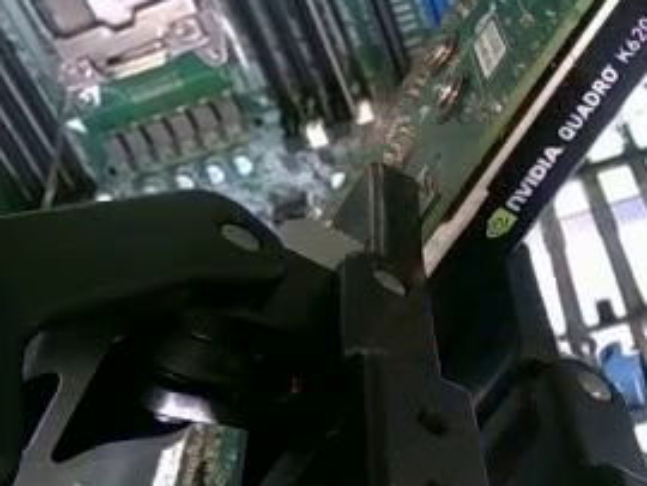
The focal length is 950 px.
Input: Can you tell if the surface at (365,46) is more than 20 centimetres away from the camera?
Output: Yep.
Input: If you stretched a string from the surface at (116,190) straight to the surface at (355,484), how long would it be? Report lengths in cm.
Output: Roughly 33.9 centimetres.
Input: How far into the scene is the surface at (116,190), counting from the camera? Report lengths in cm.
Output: Its depth is about 40.7 centimetres.
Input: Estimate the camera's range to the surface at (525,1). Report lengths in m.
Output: About 0.143 metres.
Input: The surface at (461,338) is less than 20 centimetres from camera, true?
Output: Yep.
